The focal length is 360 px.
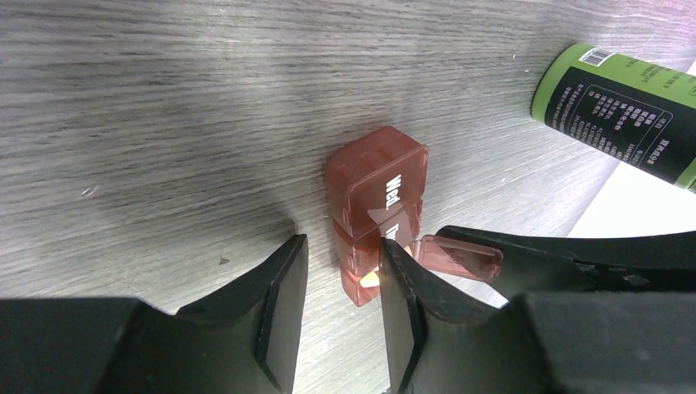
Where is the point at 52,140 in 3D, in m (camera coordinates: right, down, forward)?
(-0.066, -0.013, 0.079)

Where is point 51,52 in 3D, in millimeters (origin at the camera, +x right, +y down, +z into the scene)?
(-60, -29, 71)

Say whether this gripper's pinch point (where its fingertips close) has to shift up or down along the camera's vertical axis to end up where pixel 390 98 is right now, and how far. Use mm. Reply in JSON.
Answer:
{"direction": "up", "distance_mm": 57}

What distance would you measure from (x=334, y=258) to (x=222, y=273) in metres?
0.060

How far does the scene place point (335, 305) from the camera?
0.210 meters

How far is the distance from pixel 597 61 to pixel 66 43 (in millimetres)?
233

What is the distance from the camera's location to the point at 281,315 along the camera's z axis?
3.48 inches

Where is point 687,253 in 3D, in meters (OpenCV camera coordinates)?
(0.128, 0.021, 0.132)

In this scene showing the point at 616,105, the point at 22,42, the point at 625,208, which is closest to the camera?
the point at 22,42

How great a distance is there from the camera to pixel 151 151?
9.4 centimetres

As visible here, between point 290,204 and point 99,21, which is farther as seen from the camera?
point 290,204

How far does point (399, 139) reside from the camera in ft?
0.444

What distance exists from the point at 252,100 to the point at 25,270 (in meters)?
0.074

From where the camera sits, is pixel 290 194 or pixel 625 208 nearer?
pixel 290 194

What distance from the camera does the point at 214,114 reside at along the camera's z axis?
99 mm

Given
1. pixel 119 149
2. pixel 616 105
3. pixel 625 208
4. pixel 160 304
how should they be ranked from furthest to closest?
pixel 625 208 → pixel 616 105 → pixel 160 304 → pixel 119 149

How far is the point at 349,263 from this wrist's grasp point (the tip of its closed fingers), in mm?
12

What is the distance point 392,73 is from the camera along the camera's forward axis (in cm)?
13.2

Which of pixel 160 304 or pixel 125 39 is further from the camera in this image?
pixel 160 304

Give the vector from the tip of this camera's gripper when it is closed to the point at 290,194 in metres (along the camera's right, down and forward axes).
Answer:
(-0.018, -0.020, -0.014)

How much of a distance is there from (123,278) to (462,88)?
155 mm

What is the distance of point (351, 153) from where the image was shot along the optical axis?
0.431ft

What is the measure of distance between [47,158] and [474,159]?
19.9 cm

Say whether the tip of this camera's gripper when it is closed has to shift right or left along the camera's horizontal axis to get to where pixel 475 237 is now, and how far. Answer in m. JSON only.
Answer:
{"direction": "right", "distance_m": 0.066}

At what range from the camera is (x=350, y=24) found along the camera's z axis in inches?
4.29

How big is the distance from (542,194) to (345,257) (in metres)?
0.276

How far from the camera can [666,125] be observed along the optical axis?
0.553ft
